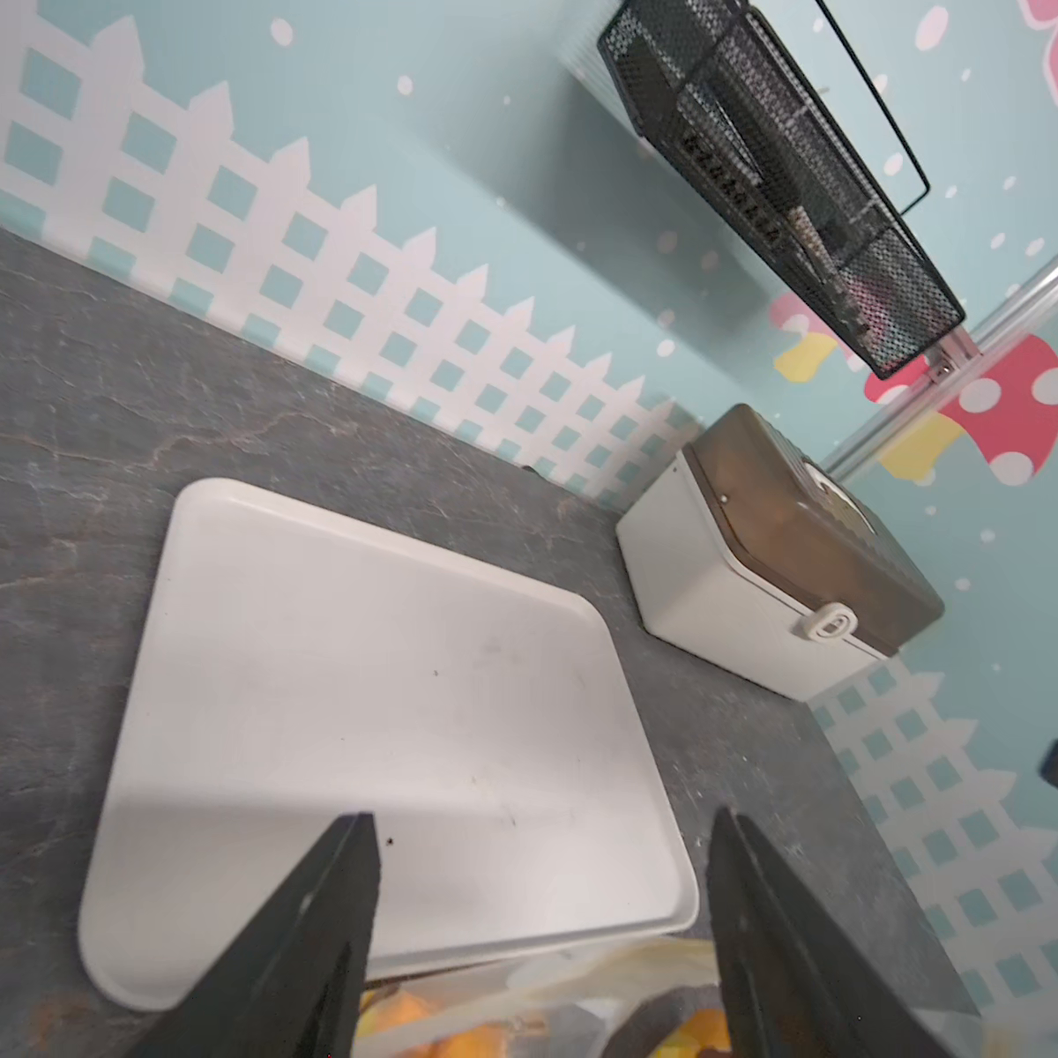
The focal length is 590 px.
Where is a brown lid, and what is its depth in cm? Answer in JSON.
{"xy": [802, 534], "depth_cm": 57.1}
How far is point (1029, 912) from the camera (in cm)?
62.4
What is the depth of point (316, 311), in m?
0.565
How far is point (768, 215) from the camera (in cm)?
43.7
